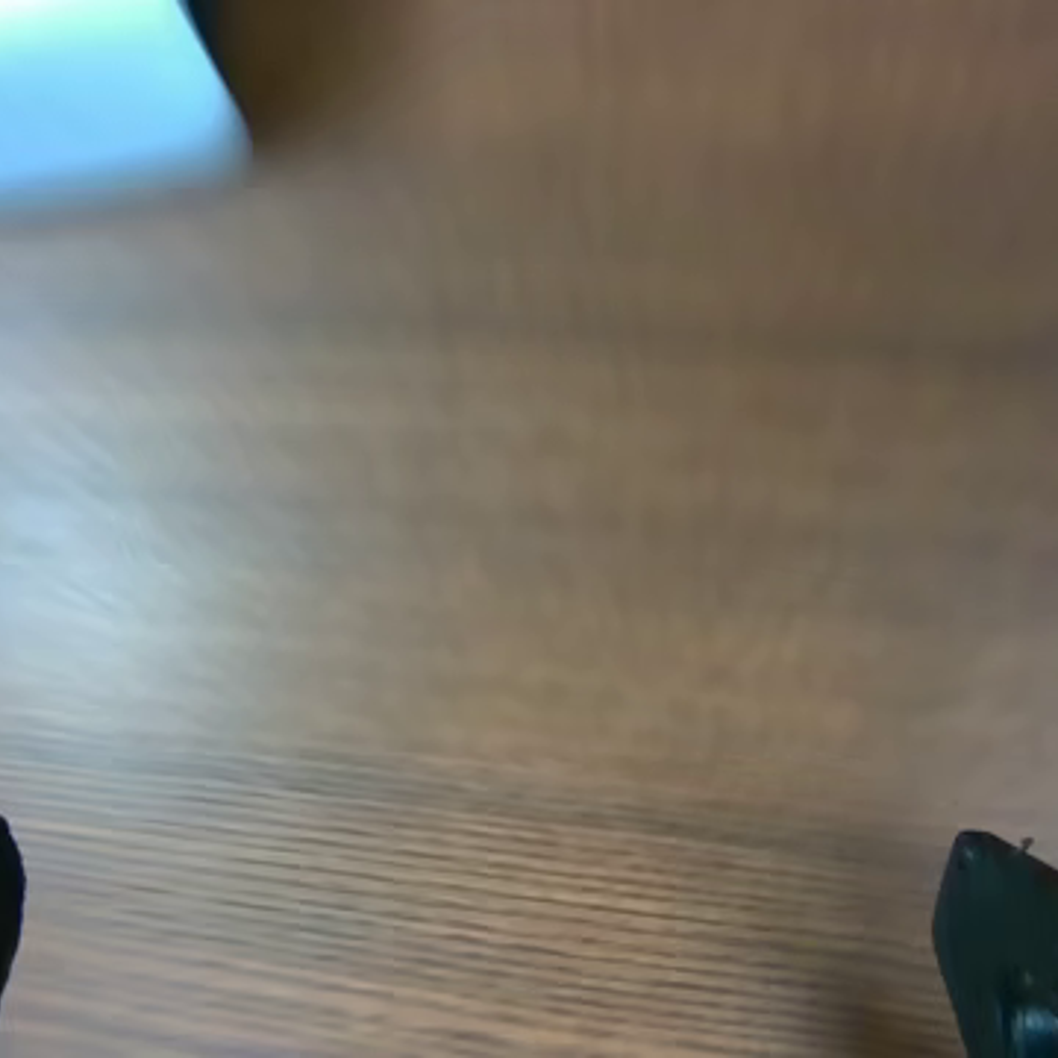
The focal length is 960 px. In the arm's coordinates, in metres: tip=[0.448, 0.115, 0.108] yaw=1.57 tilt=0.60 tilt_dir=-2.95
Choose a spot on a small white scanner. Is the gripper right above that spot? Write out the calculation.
Small white scanner: pixel (13, 104)
Where the gripper would land: (547, 774)
Gap right in the image ≈ -0.111 m
Gap up in the image ≈ 0.139 m
Image right, in the arm's axes = (cos(yaw), sin(yaw)) = (cos(1.57), sin(1.57)) = (0.001, 1.000)
Image up, in the arm's axes = (-sin(yaw), cos(yaw)) = (-1.000, 0.001)
Move = gap right × image right + gap up × image up = -0.111 × (0.001, 1.000) + 0.139 × (-1.000, 0.001) = (-0.139, -0.111) m
New position = tip + move = (0.448, 0.115) + (-0.139, -0.111) = (0.309, 0.004) m
Length of the move = √((-0.139)² + (-0.111)²) = 0.178 m
Lined up (within 0.02 m)? 0.178 ≥ 0.02, so no
